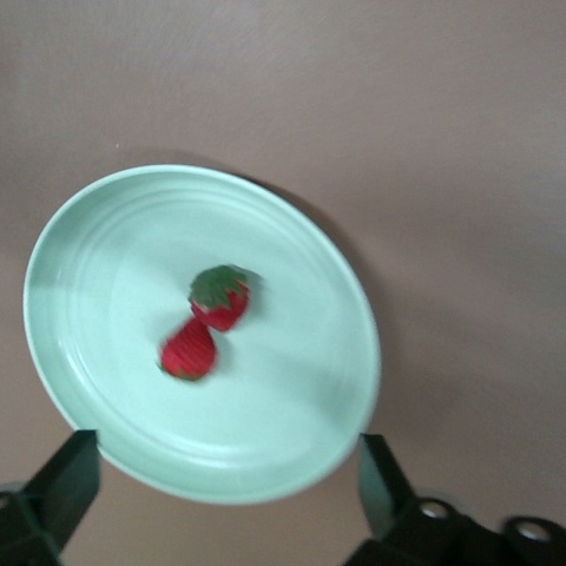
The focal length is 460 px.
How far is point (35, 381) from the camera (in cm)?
31.5
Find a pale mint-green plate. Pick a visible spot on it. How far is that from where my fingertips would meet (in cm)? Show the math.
Where the fingertips would meet: pixel (229, 460), depth ≈ 16.4 cm
Pale mint-green plate: pixel (258, 430), depth ≈ 27.5 cm
Ahead = object depth − fingertip depth = 27.5 − 16.4 = 11.1 cm
Right of the fingertips ≈ 1.1 cm
Down from the fingertips ≈ 2.4 cm
Distance = √(ahead² + right² + down²) = √(11.1² + 1.1² + 2.4²) = 11.4 cm
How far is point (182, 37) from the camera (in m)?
0.214
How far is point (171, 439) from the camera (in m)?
0.291
